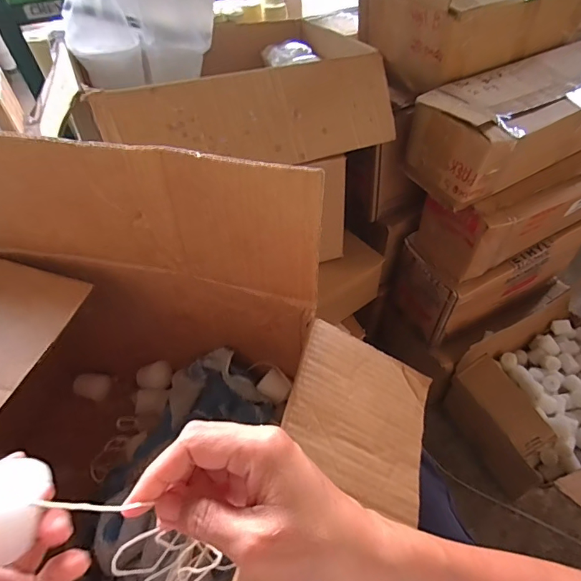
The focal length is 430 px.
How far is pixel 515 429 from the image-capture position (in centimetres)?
84.2

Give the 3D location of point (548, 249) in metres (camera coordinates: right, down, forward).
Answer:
(0.601, -0.097, 0.932)

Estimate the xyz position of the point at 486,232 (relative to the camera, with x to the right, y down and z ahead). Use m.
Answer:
(0.357, -0.105, 0.736)

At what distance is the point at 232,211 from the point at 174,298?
0.19 m

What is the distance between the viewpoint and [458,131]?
2.149ft

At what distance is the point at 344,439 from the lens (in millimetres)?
393

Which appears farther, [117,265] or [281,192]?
[117,265]

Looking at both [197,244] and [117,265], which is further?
[117,265]

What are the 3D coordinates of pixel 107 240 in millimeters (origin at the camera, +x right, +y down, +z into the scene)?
(-195, -55, 479)

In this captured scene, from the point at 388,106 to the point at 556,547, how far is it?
979 millimetres

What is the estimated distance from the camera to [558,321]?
1.09 meters

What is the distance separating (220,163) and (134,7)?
1.583ft

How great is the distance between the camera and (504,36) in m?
0.76

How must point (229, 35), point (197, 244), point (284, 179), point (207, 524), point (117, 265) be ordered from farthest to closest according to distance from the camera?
1. point (229, 35)
2. point (117, 265)
3. point (197, 244)
4. point (284, 179)
5. point (207, 524)

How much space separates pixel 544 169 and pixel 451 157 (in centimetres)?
24.3

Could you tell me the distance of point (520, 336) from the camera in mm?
1053

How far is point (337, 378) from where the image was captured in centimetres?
42.2

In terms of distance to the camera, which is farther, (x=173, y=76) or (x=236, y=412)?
(x=173, y=76)

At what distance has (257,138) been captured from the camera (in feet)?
1.92

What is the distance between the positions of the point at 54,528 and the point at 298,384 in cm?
20.3

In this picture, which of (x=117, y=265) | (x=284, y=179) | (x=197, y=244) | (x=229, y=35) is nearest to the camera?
(x=284, y=179)

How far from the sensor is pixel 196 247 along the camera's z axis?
0.45 m

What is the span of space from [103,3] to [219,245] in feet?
1.56
